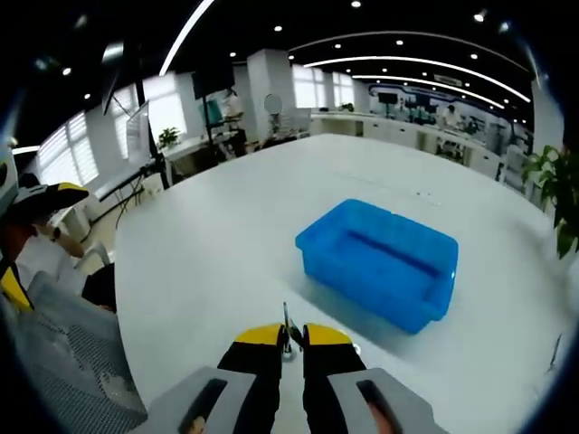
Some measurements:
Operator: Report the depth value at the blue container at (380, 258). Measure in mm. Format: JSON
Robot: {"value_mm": 232}
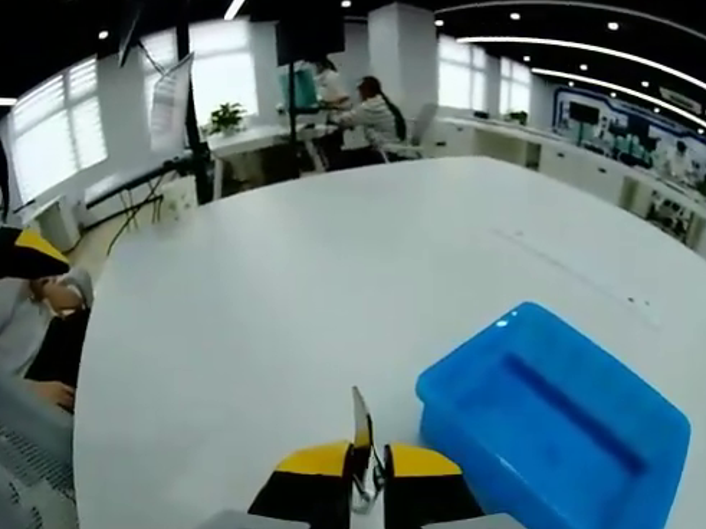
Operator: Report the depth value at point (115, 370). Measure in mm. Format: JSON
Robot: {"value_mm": 210}
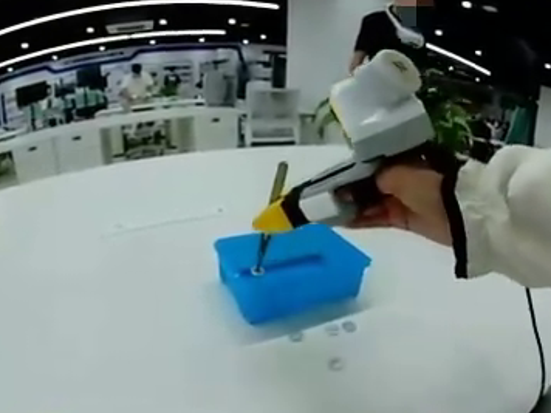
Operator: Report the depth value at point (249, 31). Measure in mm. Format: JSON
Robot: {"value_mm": 5216}
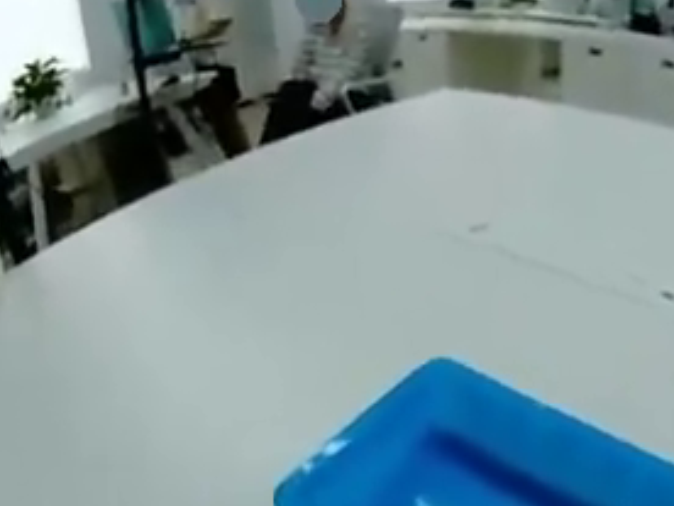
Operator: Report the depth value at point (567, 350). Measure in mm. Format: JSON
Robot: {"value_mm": 327}
